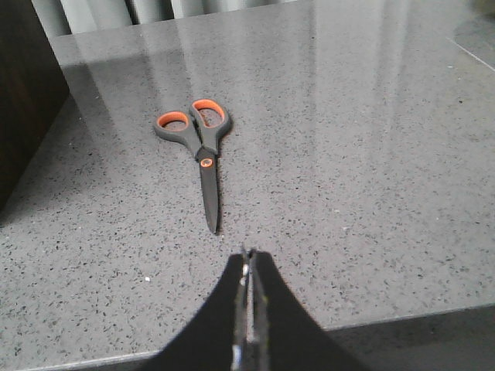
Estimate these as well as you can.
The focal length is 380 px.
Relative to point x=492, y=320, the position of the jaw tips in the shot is higher.
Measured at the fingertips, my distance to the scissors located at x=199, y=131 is 29 cm.
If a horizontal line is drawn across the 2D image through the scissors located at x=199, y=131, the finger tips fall below it.
